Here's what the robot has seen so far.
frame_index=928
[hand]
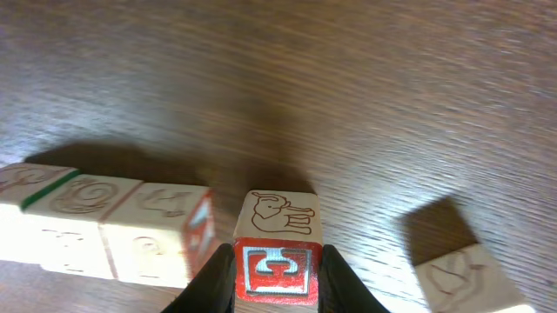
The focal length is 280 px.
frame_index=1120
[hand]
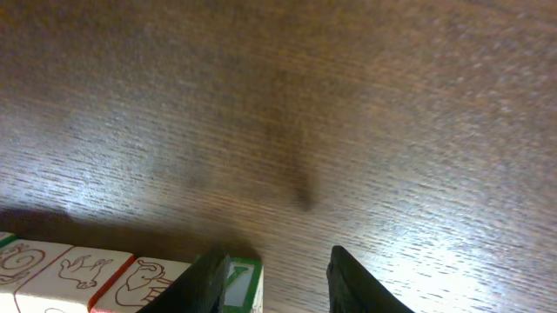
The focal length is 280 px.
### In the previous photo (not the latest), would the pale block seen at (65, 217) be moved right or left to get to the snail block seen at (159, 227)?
Right.

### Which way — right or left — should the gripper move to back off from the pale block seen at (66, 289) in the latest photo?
Right.

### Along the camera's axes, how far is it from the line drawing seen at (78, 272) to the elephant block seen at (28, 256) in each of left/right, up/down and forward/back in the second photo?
0.028 metres left; 0.004 metres up; 0.009 metres forward.

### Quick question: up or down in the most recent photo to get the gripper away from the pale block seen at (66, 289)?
Up.

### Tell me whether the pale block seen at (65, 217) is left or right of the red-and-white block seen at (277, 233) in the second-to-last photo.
Left.

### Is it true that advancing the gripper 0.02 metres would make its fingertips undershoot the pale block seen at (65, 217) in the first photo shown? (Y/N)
N.

